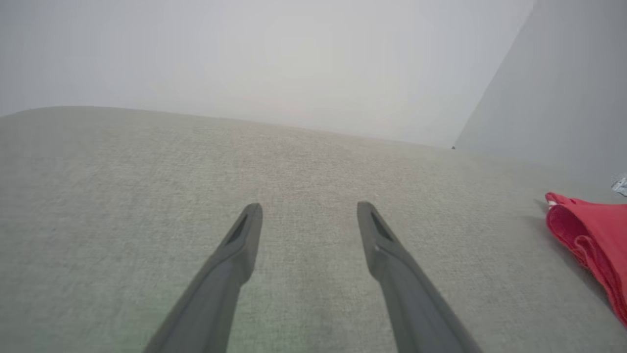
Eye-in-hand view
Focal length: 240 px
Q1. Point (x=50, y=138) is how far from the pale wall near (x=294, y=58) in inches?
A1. approx. 16.5 inches

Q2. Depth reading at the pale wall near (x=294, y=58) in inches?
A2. approx. 20.4 inches

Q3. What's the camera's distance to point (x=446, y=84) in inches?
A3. approx. 23.4 inches

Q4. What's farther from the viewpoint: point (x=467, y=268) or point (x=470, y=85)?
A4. point (x=470, y=85)

